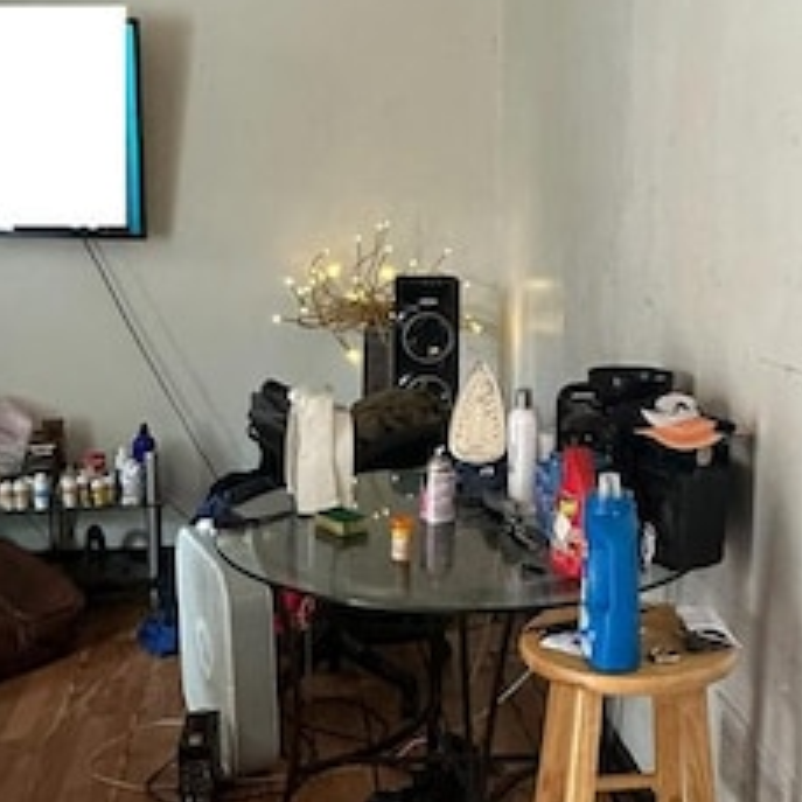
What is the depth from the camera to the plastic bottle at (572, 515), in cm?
199.1
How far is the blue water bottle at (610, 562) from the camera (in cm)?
162.6
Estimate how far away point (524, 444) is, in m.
2.379
